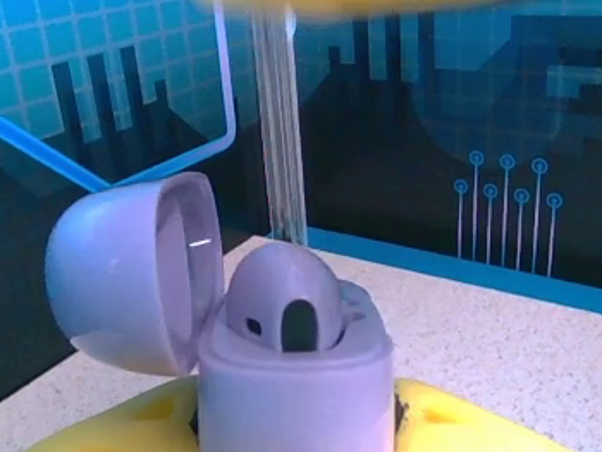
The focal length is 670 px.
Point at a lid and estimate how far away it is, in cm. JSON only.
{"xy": [136, 286], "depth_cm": 6.7}
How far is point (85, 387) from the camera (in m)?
0.645
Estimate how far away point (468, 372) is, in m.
0.621
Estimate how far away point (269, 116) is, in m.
0.911
